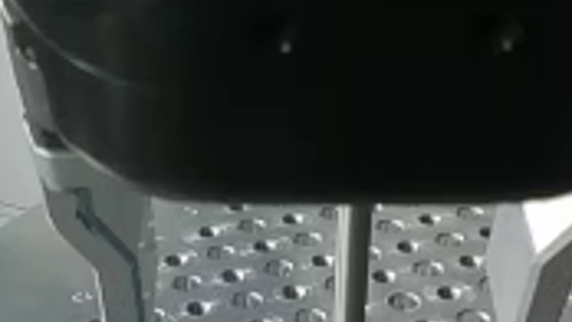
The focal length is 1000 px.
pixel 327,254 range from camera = 0.308 m
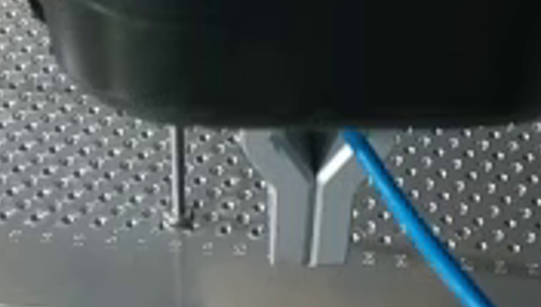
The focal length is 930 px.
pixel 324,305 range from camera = 0.549 m
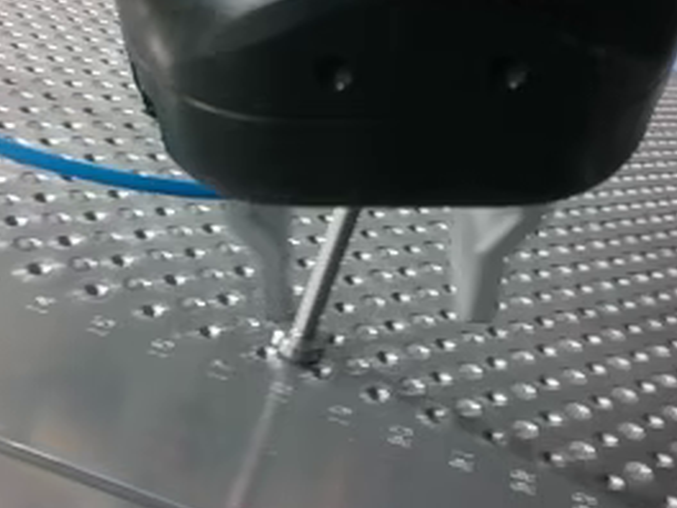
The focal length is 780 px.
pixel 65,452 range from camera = 0.199 m
